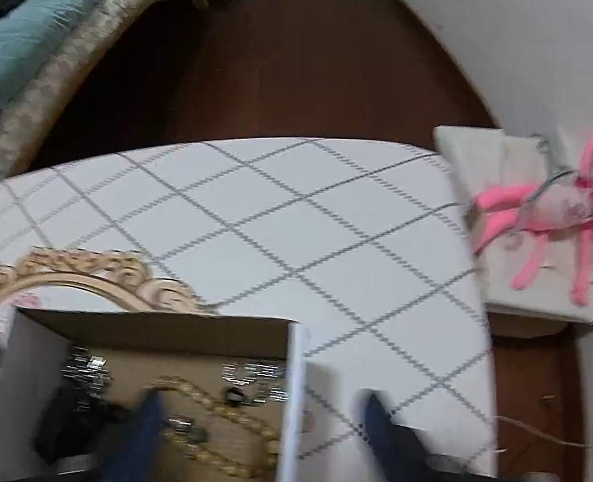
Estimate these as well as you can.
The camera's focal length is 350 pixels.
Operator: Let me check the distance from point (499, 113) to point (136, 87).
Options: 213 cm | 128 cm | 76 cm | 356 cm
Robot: 128 cm
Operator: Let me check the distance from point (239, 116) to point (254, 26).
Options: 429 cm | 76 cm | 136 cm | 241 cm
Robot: 76 cm
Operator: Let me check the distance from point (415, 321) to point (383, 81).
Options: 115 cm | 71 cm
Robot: 115 cm
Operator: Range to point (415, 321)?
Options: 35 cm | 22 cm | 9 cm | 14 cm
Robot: 22 cm
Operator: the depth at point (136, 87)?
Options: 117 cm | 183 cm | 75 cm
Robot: 117 cm
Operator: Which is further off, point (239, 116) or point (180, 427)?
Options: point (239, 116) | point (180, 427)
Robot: point (239, 116)
